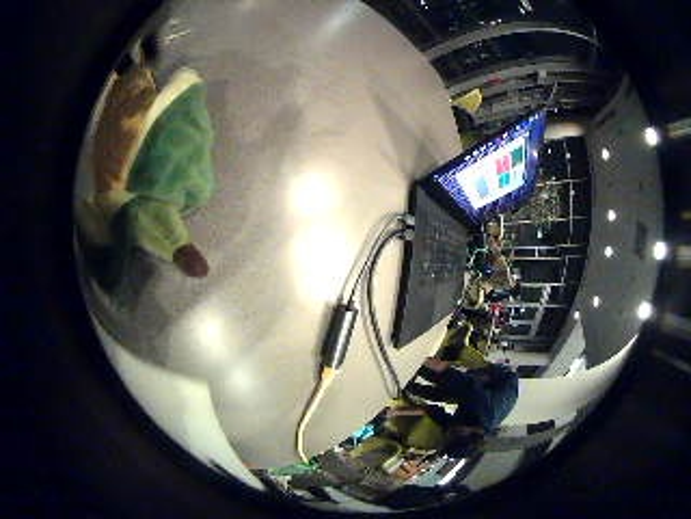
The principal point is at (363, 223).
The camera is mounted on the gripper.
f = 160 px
viewer distance to the surface at <348, 91> (m):
0.174
depth to the surface at <260, 262> (m):
0.102
distance from camera to the surface at <372, 72> (m):
0.212
estimated depth of the surface at <312, 83> (m):
0.136
